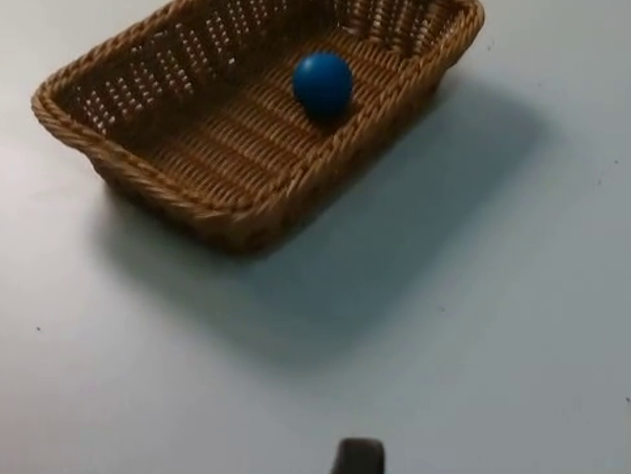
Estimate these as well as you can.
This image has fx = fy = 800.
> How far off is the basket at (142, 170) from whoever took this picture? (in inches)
19.1 inches
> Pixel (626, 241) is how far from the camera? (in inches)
20.8 inches
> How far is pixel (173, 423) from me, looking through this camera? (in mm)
438 millimetres
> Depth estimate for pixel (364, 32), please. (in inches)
26.4 inches
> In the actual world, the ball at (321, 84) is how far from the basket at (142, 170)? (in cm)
15.8 centimetres
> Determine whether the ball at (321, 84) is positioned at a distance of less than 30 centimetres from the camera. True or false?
false
